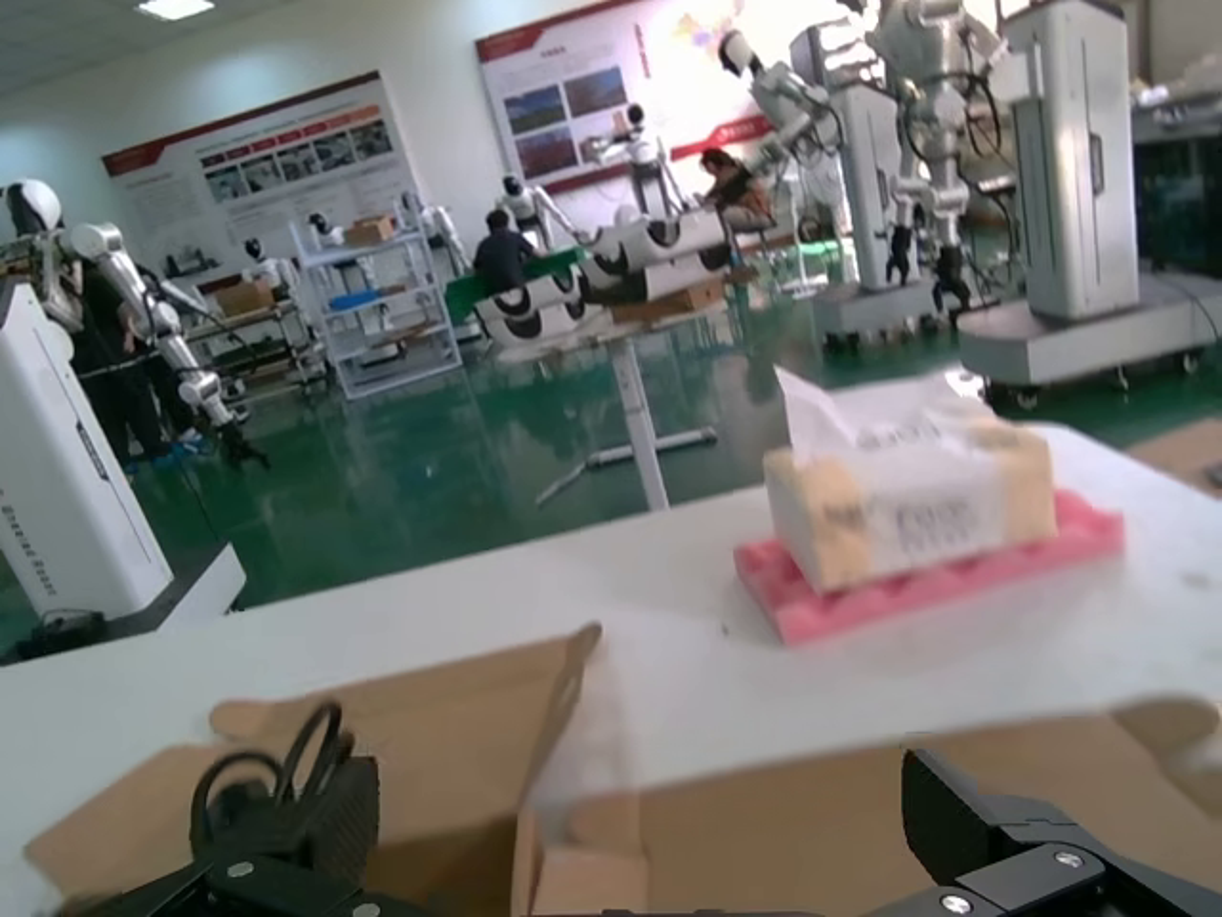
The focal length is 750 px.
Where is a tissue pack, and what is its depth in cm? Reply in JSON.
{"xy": [936, 486], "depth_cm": 45.5}
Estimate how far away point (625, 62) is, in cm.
547.4
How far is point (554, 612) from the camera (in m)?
0.610
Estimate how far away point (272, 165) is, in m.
5.553
